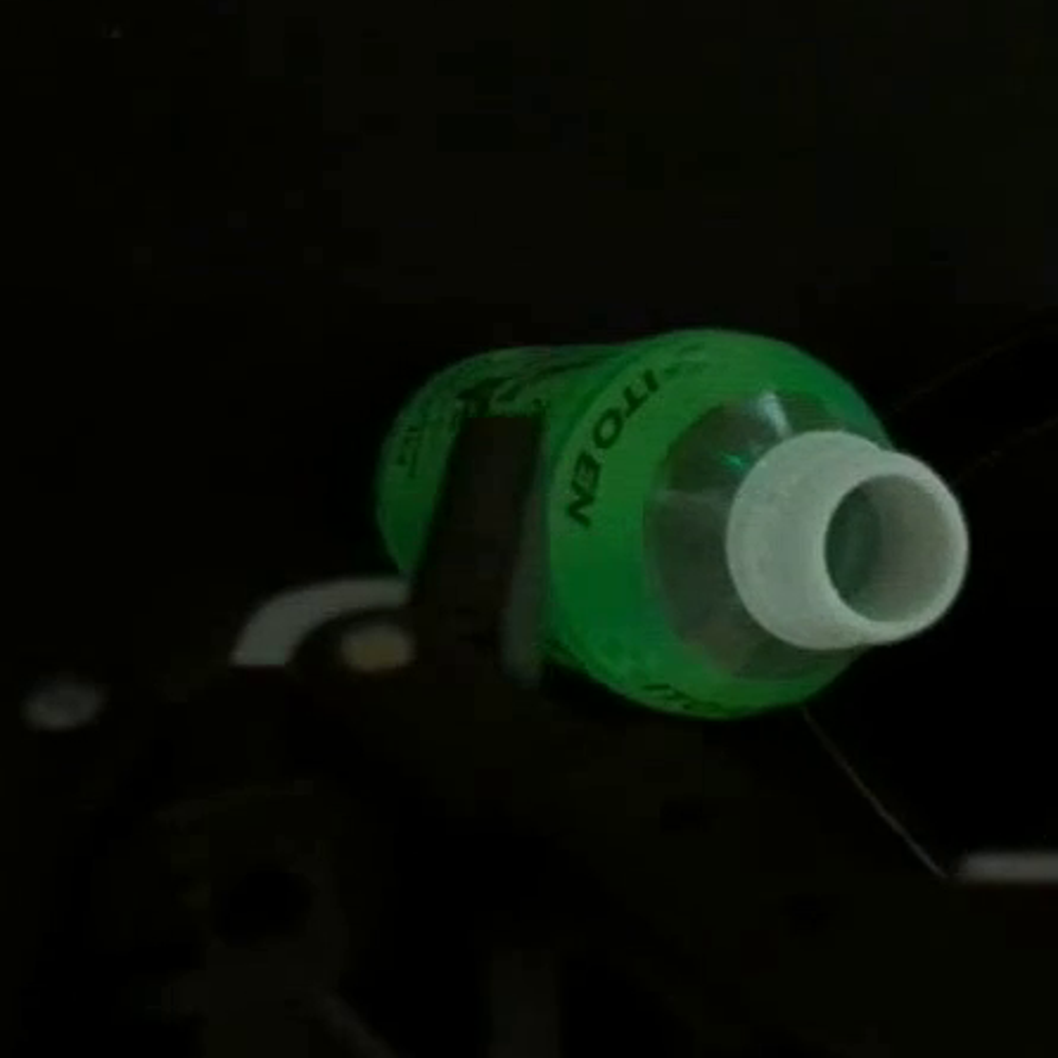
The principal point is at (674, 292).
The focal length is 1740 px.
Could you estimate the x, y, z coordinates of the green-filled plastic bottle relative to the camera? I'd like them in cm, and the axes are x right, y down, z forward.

(1.1, 3.5, 24.7)

